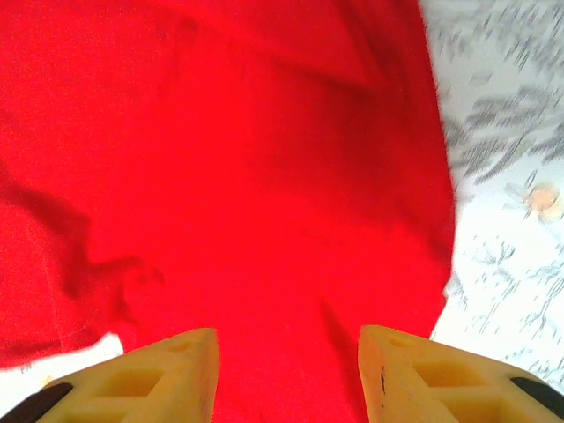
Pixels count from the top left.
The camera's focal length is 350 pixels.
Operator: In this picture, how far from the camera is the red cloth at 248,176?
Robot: approximately 195 mm
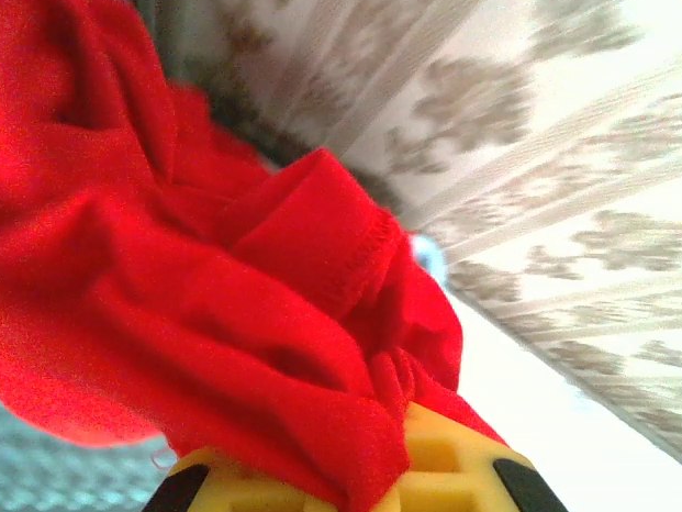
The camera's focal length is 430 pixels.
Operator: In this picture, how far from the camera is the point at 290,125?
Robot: approximately 336 mm
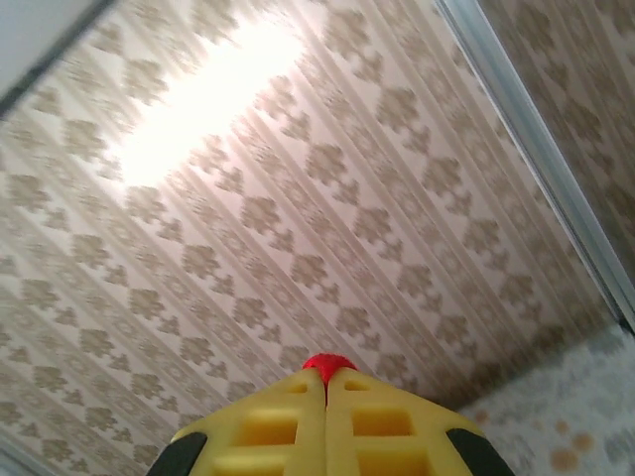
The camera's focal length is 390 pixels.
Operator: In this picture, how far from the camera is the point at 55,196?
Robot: approximately 644 mm
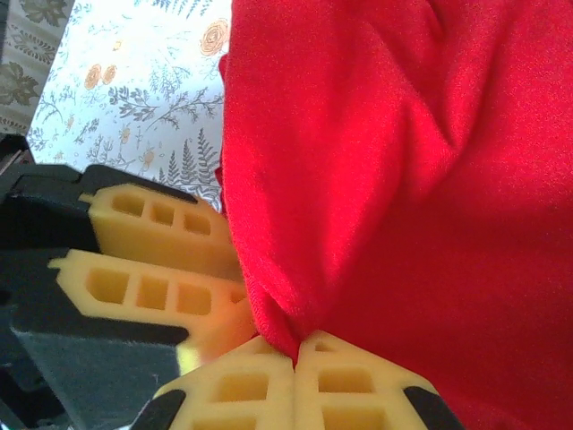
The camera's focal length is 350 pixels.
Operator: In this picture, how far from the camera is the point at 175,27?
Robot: approximately 363 mm
